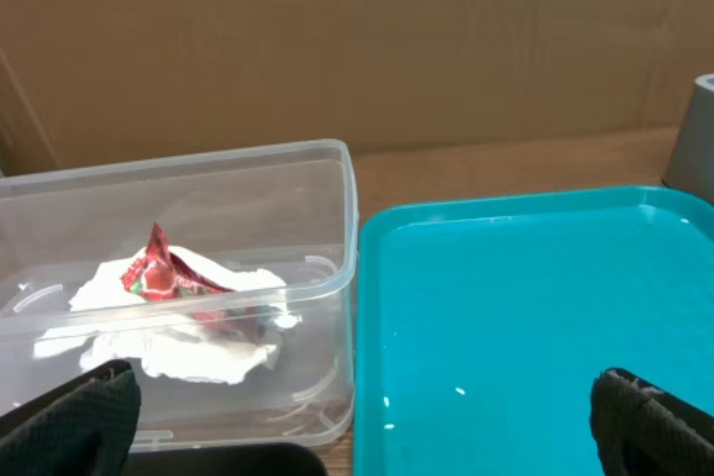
Moving straight along its axis, the tool tip reaches the level of the white napkin at (189,354) after 5.2 in.
Compared with the fingertips, the white napkin at (189,354) sits off to the side by 3.9 in to the left.
